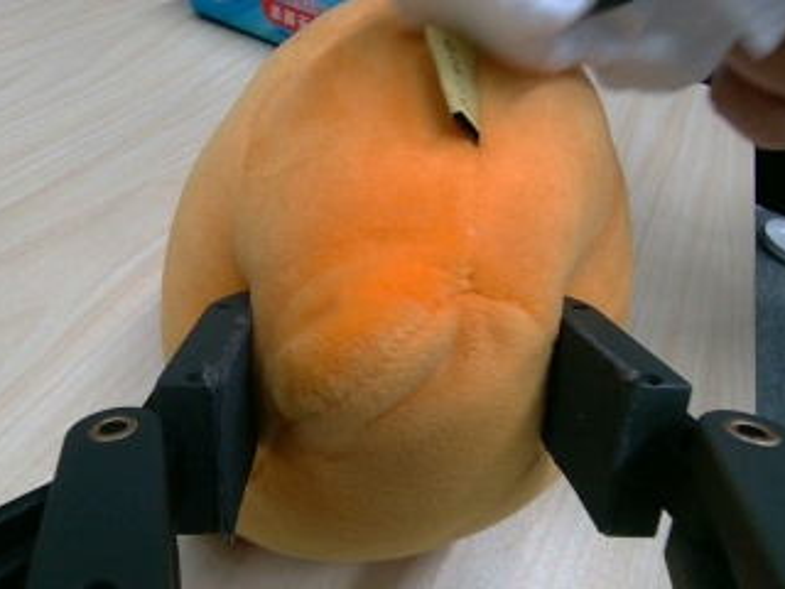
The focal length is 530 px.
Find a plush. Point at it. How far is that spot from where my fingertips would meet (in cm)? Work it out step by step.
Where the fingertips would meet: pixel (393, 330), depth ≈ 11.4 cm
Plush: pixel (408, 239), depth ≈ 7.7 cm
Ahead = object depth - fingertip depth = 7.7 - 11.4 = -3.7 cm
Right of the fingertips ≈ -0.1 cm
Down from the fingertips ≈ -1.6 cm
Total distance = √(ahead² + right² + down²) = √((-3.7)² + (-0.1)² + (-1.6)²) = 4.0 cm
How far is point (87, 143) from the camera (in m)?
0.248
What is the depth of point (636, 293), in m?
0.228
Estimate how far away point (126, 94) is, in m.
0.281
